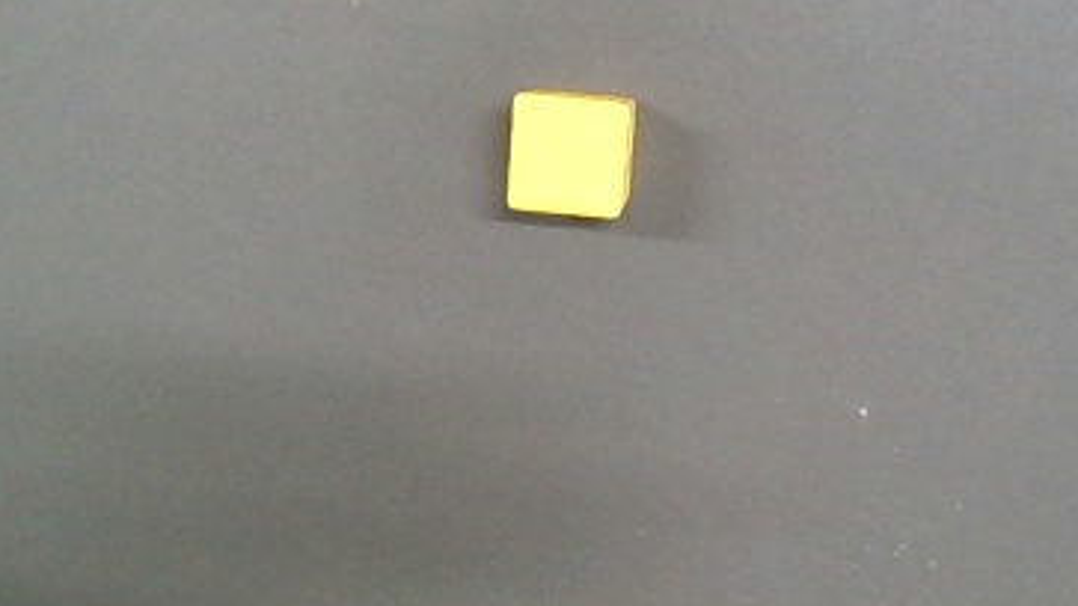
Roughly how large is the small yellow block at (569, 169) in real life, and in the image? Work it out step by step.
Real size ≈ 5.2 cm
Edge pixels: (567, 213), (575, 92)
Size in the image = √((575 − 567)² + (213 − 92)²) = 121 px
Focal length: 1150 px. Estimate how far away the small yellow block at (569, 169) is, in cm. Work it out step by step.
Depth = focal length × real size ÷ size in the image = 1150 × 5.2 ÷ 121 = 49.4 cm
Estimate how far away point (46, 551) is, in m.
0.601
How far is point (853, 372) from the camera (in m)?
0.551
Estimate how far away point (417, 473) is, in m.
0.578
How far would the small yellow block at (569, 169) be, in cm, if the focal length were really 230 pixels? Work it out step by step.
Depth = focal length × real size ÷ size in the image = 230 × 5.2 ÷ 121 = 9.9 cm
